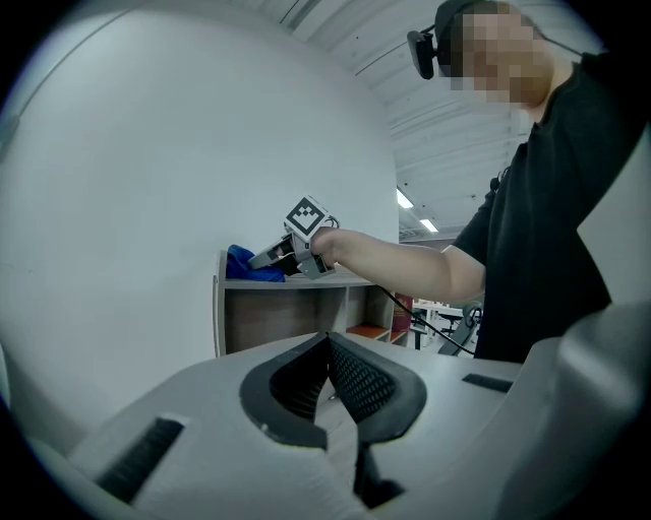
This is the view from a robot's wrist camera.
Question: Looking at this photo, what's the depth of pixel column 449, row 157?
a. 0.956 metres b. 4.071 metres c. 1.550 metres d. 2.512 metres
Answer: c

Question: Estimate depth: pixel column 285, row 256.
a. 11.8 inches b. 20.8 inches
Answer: a

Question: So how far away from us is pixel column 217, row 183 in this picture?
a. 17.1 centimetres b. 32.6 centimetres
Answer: b

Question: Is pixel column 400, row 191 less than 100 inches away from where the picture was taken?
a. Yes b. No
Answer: a

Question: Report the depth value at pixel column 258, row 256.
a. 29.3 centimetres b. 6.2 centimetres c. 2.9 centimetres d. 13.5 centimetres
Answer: a

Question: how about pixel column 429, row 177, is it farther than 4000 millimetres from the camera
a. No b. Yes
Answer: a

